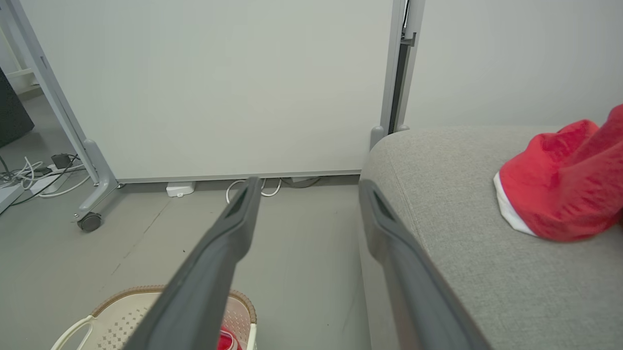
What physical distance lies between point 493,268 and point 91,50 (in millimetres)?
975

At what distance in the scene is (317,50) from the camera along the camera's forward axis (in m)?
0.651

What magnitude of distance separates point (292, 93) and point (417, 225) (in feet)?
1.799

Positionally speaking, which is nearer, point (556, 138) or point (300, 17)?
point (556, 138)

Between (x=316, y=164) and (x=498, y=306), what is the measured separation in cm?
69.0

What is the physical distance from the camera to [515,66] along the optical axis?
0.665 meters

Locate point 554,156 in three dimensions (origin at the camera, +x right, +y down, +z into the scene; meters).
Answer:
(0.303, -0.023, 0.293)

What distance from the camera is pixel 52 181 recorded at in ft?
3.303

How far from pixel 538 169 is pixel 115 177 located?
1155mm

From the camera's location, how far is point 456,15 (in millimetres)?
598

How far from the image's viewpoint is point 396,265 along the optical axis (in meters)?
0.068

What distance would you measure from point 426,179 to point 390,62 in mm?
455

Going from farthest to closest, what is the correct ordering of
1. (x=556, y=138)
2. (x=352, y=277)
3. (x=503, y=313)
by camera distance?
(x=352, y=277), (x=556, y=138), (x=503, y=313)

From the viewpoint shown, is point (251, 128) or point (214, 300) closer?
point (214, 300)

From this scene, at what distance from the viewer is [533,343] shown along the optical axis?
0.171m

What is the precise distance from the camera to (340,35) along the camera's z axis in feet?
2.071

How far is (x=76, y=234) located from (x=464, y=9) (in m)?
1.309

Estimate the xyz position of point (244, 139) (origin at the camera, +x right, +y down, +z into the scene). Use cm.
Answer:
(-22.0, -11.5, 80.0)

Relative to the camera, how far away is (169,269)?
0.647 meters

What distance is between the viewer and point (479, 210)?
27.7 cm

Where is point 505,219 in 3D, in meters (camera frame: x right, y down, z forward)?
(0.209, 0.048, 0.259)

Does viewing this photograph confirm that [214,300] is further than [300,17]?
No

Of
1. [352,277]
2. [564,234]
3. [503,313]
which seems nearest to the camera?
[503,313]
